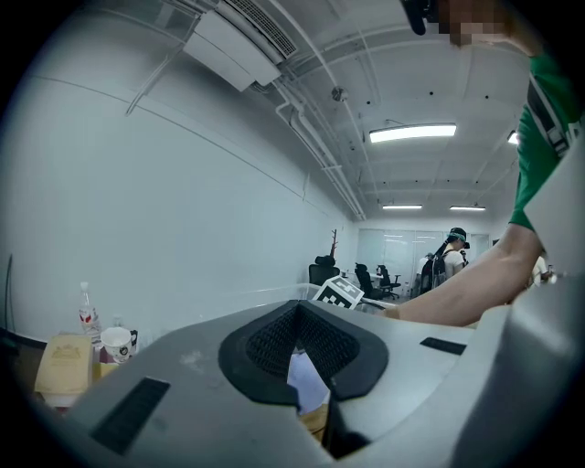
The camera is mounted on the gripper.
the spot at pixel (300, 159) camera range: 93.9 in
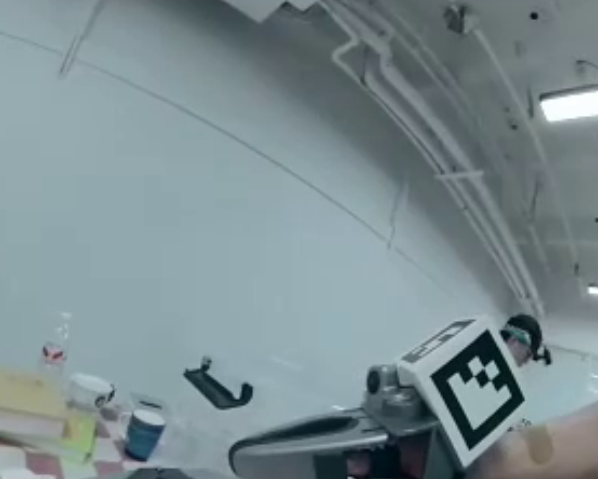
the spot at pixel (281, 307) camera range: 83.6 in
